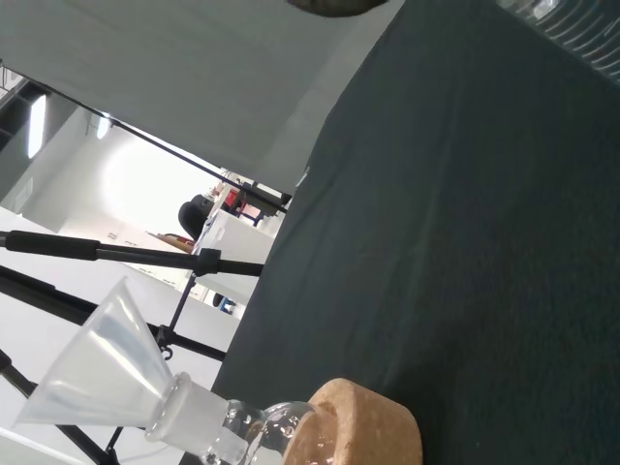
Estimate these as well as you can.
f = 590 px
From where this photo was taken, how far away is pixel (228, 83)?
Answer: That's 52.9in.
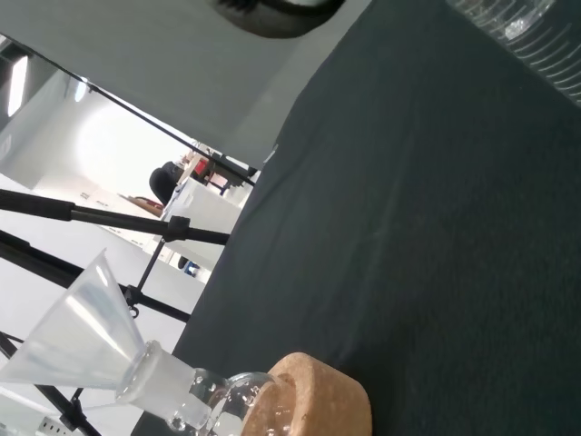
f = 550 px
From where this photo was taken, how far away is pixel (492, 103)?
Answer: That's 11.3in.
